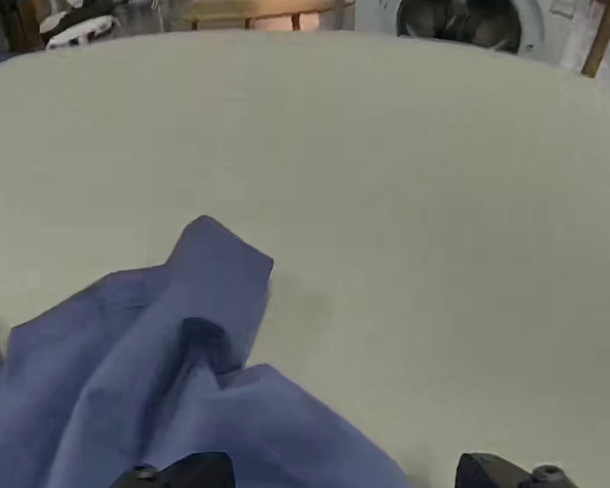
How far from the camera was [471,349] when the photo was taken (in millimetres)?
163

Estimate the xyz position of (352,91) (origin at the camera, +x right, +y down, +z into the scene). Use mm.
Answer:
(44, -155, 357)

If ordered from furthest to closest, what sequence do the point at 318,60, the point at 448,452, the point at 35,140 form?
1. the point at 318,60
2. the point at 35,140
3. the point at 448,452

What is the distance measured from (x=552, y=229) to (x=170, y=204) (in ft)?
0.849

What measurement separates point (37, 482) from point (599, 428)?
10.51 inches

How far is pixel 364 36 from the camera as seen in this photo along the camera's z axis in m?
0.507

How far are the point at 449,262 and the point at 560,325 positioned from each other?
73 millimetres

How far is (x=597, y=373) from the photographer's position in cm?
14.7

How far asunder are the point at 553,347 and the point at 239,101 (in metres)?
0.332

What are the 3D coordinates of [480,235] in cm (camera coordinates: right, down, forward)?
(10.7, -0.7, 21.4)

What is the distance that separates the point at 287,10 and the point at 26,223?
47.18 inches

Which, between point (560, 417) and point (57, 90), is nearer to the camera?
point (560, 417)

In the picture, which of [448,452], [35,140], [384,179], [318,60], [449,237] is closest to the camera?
[448,452]

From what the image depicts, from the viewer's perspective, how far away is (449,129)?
303 mm

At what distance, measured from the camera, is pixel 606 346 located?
0.156 metres

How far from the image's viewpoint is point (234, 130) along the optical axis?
0.309 metres

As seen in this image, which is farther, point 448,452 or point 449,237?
point 449,237

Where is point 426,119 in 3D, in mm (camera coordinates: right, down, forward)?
(106, -114, 315)

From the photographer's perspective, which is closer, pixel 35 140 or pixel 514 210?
pixel 514 210

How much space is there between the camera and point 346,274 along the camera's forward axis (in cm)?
19.8

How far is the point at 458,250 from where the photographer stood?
0.206m

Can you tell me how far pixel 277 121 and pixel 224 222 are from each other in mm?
129

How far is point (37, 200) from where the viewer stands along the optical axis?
269 mm
